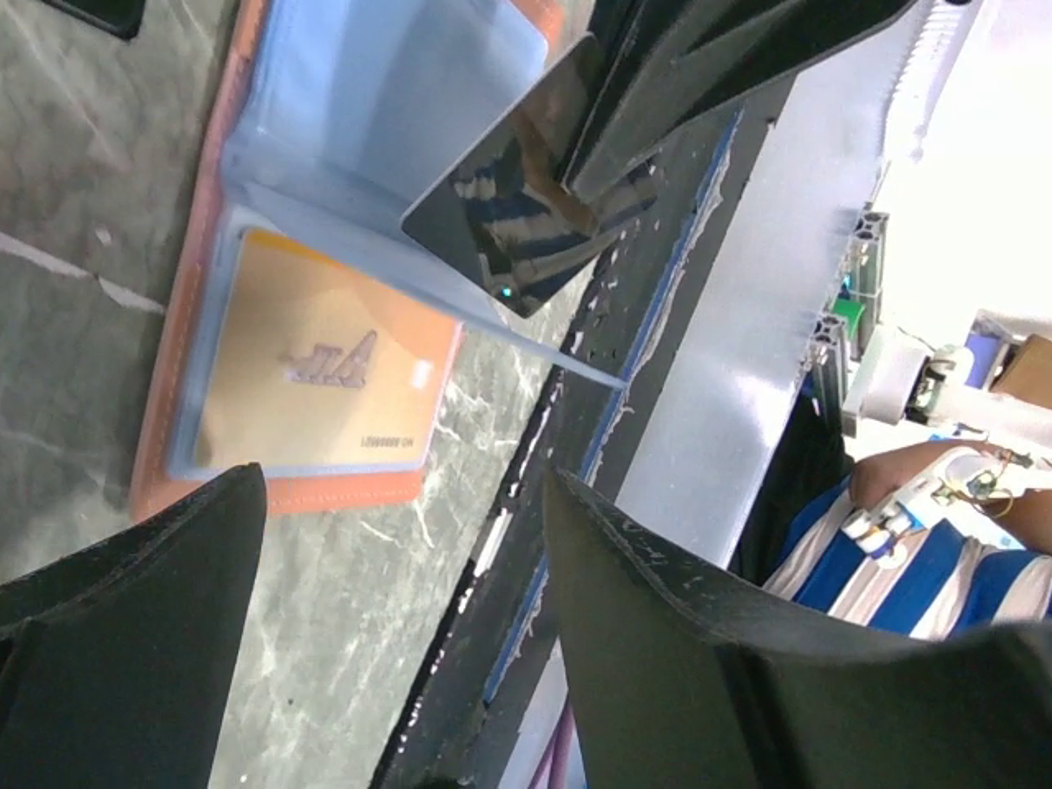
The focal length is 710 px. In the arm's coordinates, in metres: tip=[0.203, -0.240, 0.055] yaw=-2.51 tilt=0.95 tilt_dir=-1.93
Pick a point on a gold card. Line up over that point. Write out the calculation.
Gold card: pixel (332, 354)
Going straight down, the gripper lands at: (262, 416)
Offset right in the image ≈ 0.023 m
Offset up in the image ≈ 0.011 m
Image right, in the arm's axes = (cos(yaw), sin(yaw)) = (cos(-2.51), sin(-2.51)) = (-0.807, -0.590)
Image up, in the arm's axes = (-sin(yaw), cos(yaw)) = (0.590, -0.807)
Move = offset right * image right + offset up * image up = 0.023 * (-0.807, -0.590) + 0.011 * (0.590, -0.807) = (-0.012, -0.022) m
Goal = tip + move = (0.203, -0.240) + (-0.012, -0.022) = (0.191, -0.262) m
Length of the move = sqrt((-0.012)^2 + (-0.022)^2) = 0.025 m
Lined up to begin with (within 0.02 m)? 0.025 >= 0.02, so no
